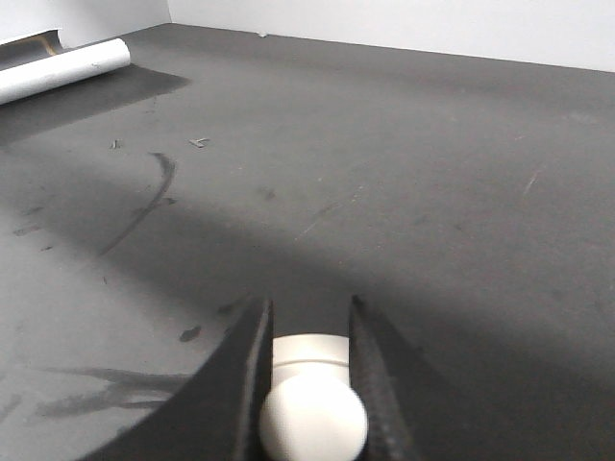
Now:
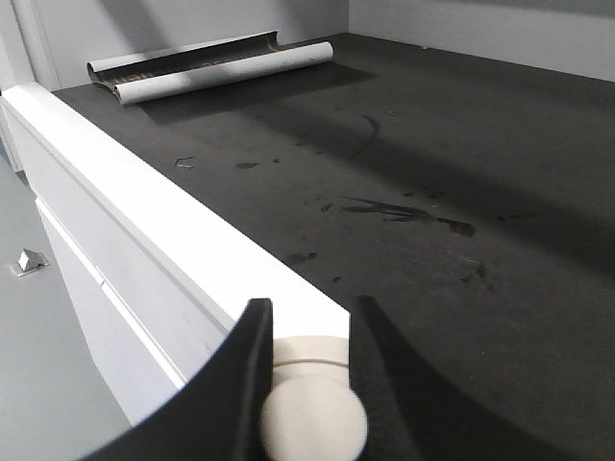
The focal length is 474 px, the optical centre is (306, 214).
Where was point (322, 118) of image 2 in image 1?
[84, 167]
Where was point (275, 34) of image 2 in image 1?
[54, 33]
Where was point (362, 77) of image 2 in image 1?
[171, 85]
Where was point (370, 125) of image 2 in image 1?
[160, 171]
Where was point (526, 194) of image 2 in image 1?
[400, 294]
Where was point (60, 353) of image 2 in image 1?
out of view
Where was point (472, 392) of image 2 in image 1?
out of view
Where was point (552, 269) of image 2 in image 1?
out of view
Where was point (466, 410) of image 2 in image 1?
on the gripper
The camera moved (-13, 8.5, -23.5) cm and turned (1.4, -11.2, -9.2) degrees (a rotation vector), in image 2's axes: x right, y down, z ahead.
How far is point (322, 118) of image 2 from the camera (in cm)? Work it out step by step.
Match in image 1: (84, 167)
Lens distortion: small
With the camera's turn undone = (84, 167) rotated by (-1.4, 11.2, 9.2) degrees = (197, 156)
Shift in x = 197 − 322 = -125 px
Pixels from centre = 197 − 306 = -109 px
Depth = (focal length × move right − pixels from centre × move ahead) / shift = (474 × (-13) − (-109) × (-23.5)) / (-125) = (-6162 − 2561.5) / (-125) = -8723.5 / (-125) = 69.8 cm
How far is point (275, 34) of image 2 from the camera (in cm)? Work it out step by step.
Match in image 1: (54, 33)
Lens distortion: small
With the camera's turn undone = (54, 33) rotated by (-1.4, 11.2, 9.2) degrees = (192, 31)
Shift in x = 192 − 275 = -83 px
Pixels from centre = 192 − 306 = -114 px
Depth = (focal length × move right − pixels from centre × move ahead) / shift = (474 × (-13) − (-114) × (-23.5)) / (-83) = (-6162 − 2679) / (-83) = -8841 / (-83) = 106.5 cm
